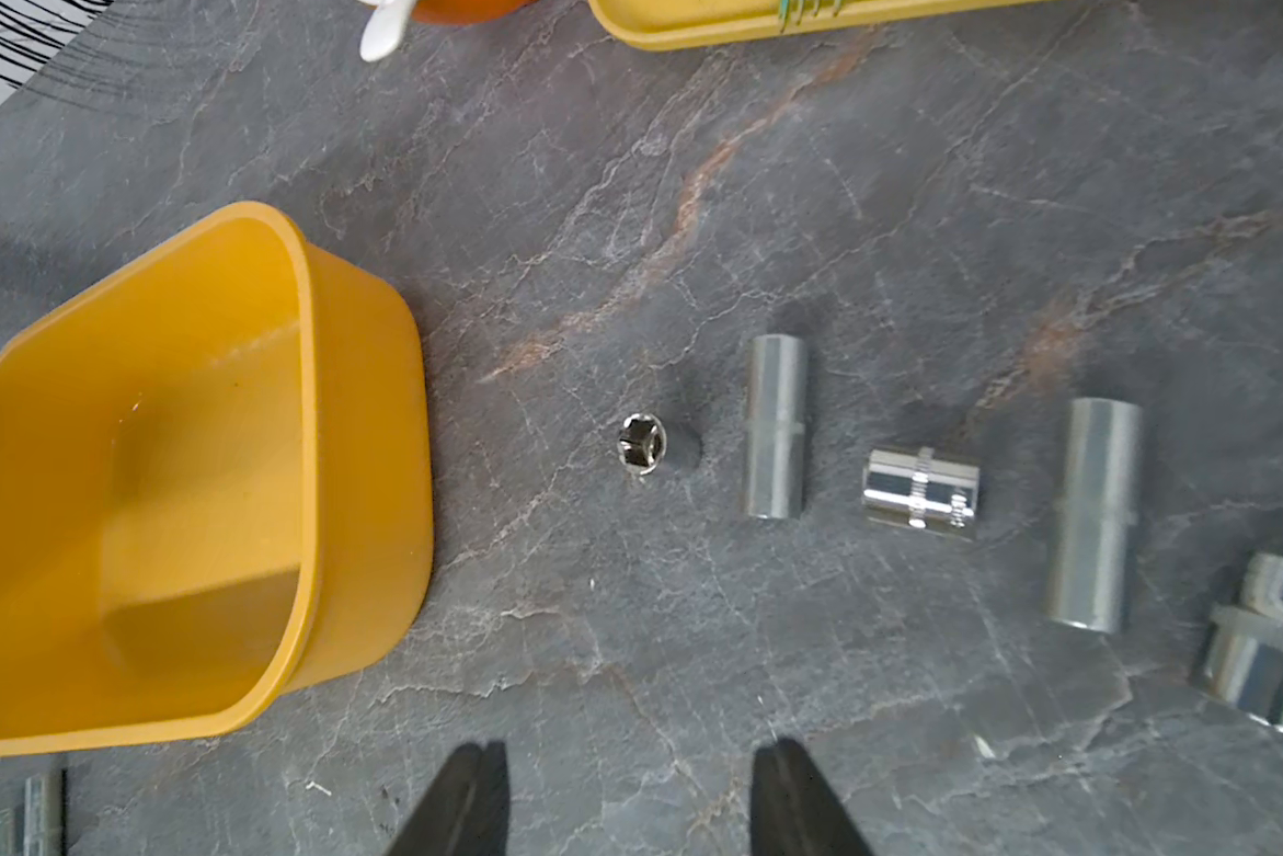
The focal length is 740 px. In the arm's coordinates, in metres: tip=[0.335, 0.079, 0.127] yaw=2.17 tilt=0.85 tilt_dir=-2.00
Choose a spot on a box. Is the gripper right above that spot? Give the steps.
Box: pixel (163, 476)
Where the gripper would land: (859, 664)
Gap right in the picture ≈ -0.329 m
Gap up in the picture ≈ 0.057 m
Picture right, in the arm's axes = (cos(yaw), sin(yaw)) = (cos(2.17), sin(2.17)) = (-0.564, 0.826)
Picture up, in the arm's axes = (-sin(yaw), cos(yaw)) = (-0.826, -0.564)
Move = gap right × picture right + gap up × picture up = -0.329 × (-0.564, 0.826) + 0.057 × (-0.826, -0.564) = (0.138, -0.304) m
Goal = tip + move = (0.335, 0.079) + (0.138, -0.304) = (0.473, -0.225) m
Distance to move = √(0.138² + (-0.304)²) = 0.334 m
Lined up (within 0.02 m)? 0.334 ≥ 0.02, so no
